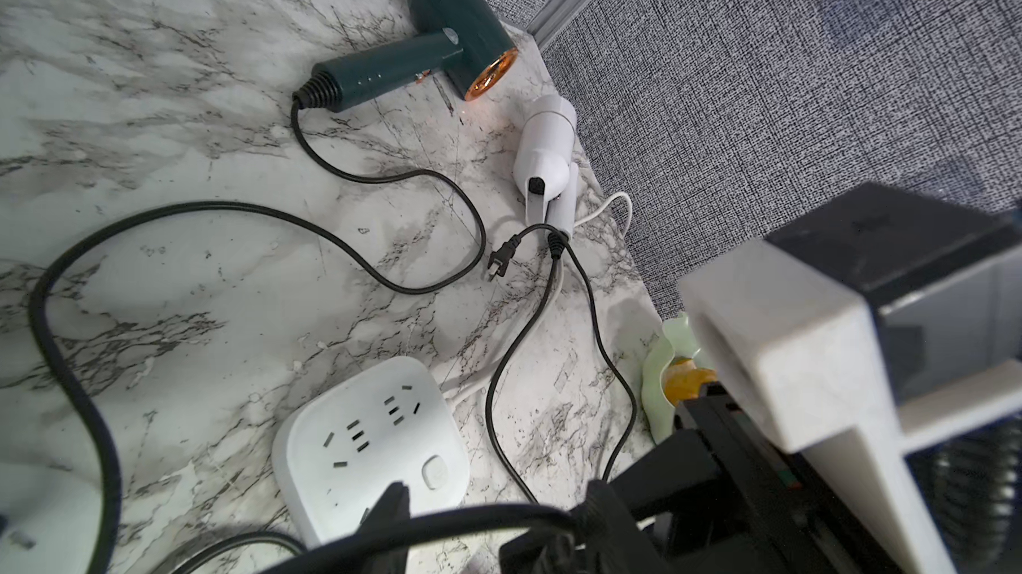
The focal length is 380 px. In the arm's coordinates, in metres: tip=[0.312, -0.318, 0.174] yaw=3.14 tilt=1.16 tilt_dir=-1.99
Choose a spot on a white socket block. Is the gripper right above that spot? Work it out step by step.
White socket block: pixel (372, 435)
Going straight down, the gripper lands at: (305, 506)
Offset right in the picture ≈ 0.029 m
Offset up in the picture ≈ 0.033 m
Picture right, in the arm's axes = (cos(yaw), sin(yaw)) = (cos(3.14), sin(3.14)) = (-1.000, 0.002)
Picture up, in the arm's axes = (-sin(yaw), cos(yaw)) = (-0.002, -1.000)
Move = offset right · picture right + offset up · picture up = 0.029 · (-1.000, 0.002) + 0.033 · (-0.002, -1.000) = (-0.029, -0.033) m
New position = tip + move = (0.312, -0.318) + (-0.029, -0.033) = (0.283, -0.351) m
Distance to move = √((-0.029)² + (-0.033)²) = 0.044 m
Lined up (within 0.02 m)? 0.044 ≥ 0.02, so no
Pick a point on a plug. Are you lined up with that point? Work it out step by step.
Plug: pixel (500, 258)
Going straight down, the gripper lands at: (305, 506)
Offset right in the picture ≈ 0.135 m
Offset up in the picture ≈ 0.192 m
Picture right, in the arm's axes = (cos(yaw), sin(yaw)) = (cos(3.14), sin(3.14)) = (-1.000, 0.002)
Picture up, in the arm's axes = (-sin(yaw), cos(yaw)) = (-0.002, -1.000)
Move = offset right · picture right + offset up · picture up = 0.135 · (-1.000, 0.002) + 0.192 · (-0.002, -1.000) = (-0.135, -0.192) m
New position = tip + move = (0.312, -0.318) + (-0.135, -0.192) = (0.177, -0.510) m
Distance to move = √((-0.135)² + (-0.192)²) = 0.235 m
Lined up (within 0.02 m)? 0.235 ≥ 0.02, so no
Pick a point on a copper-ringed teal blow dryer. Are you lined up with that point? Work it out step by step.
Copper-ringed teal blow dryer: pixel (462, 42)
Going straight down, the gripper lands at: (305, 506)
Offset right in the picture ≈ 0.051 m
Offset up in the picture ≈ 0.377 m
Picture right, in the arm's axes = (cos(yaw), sin(yaw)) = (cos(3.14), sin(3.14)) = (-1.000, 0.002)
Picture up, in the arm's axes = (-sin(yaw), cos(yaw)) = (-0.002, -1.000)
Move = offset right · picture right + offset up · picture up = 0.051 · (-1.000, 0.002) + 0.377 · (-0.002, -1.000) = (-0.052, -0.377) m
New position = tip + move = (0.312, -0.318) + (-0.052, -0.377) = (0.260, -0.695) m
Distance to move = √((-0.052)² + (-0.377)²) = 0.381 m
Lined up (within 0.02 m)? 0.381 ≥ 0.02, so no
